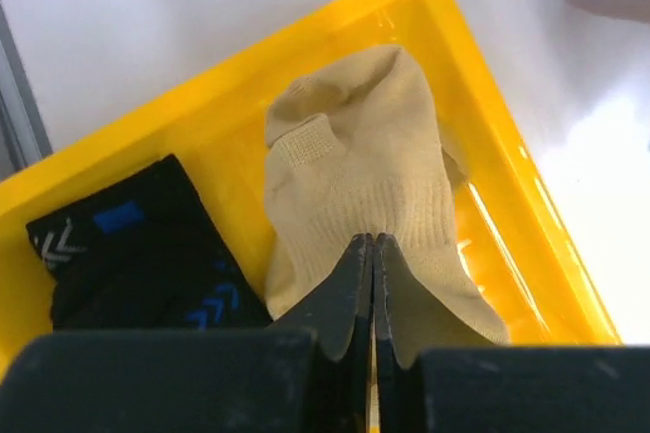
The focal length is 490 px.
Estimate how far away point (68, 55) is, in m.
0.25
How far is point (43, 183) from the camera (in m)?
0.20
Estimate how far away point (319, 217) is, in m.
0.15
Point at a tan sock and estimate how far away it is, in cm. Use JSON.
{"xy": [363, 167], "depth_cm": 15.6}
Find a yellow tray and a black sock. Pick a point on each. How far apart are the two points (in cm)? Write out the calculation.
Yellow tray: pixel (547, 240), depth ≈ 21.0 cm
Black sock: pixel (137, 254), depth ≈ 23.2 cm
Difference across the image ≈ 18.6 cm
Depth difference = 23.2 - 21.0 = 2.2 cm
Distance = sqrt(difference across the image^2 + depth difference^2) = sqrt(18.6^2 + 2.2^2) = 18.7 cm
